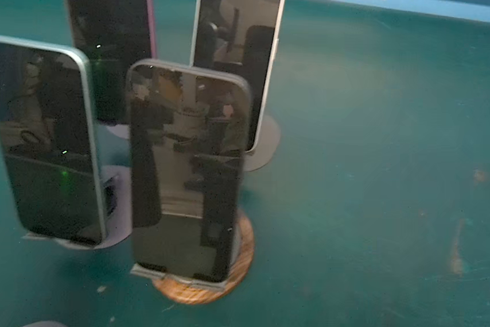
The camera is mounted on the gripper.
Not the length, the width: how wide is the black phone at (189, 106)? (Unit: cm) -> 7.0 centimetres
Depth of the black phone at (189, 106) from the viewer? (Unit: cm) -> 22.2 centimetres
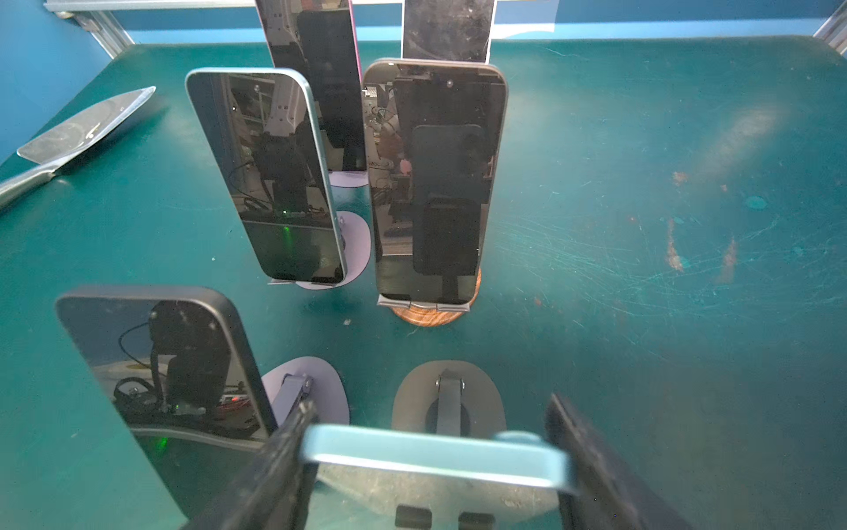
Depth of the black phone at (433, 104) from the viewer? (Unit: cm) -> 14.5 centimetres
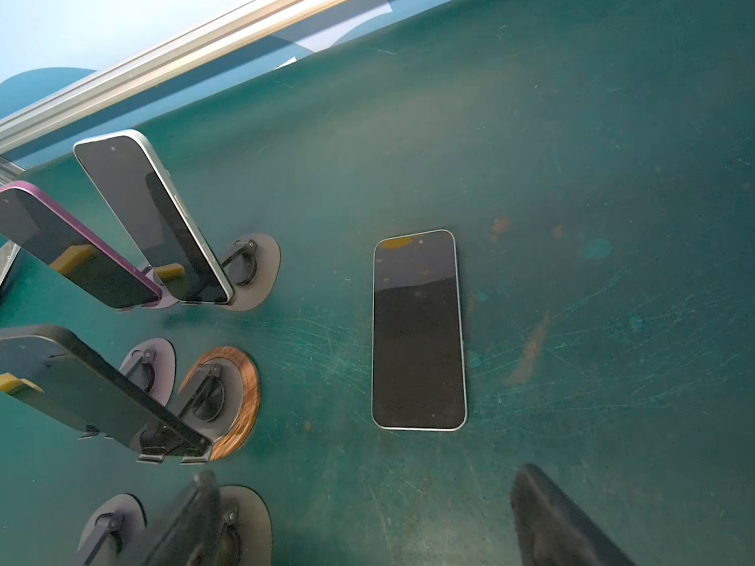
Depth of the black phone at (419, 399) from the viewer? (Unit: cm) -> 26.8 centimetres
